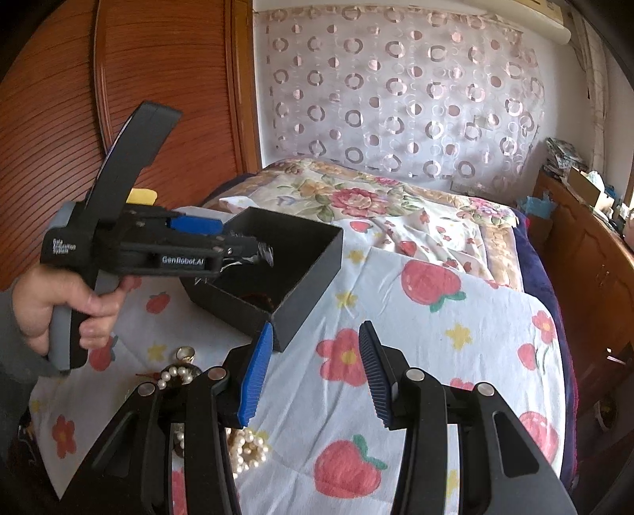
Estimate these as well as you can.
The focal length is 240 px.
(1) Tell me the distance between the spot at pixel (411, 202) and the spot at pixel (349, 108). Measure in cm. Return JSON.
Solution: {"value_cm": 115.4}
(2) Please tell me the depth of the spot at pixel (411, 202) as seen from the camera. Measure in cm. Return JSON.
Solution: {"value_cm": 101.4}
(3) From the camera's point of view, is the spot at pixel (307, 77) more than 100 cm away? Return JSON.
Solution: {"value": true}
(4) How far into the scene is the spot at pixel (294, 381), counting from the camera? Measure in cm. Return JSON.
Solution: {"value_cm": 18.4}
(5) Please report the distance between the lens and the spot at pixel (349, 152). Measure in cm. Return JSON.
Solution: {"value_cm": 187.6}
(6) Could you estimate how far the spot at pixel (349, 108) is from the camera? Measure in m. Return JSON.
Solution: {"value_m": 1.626}
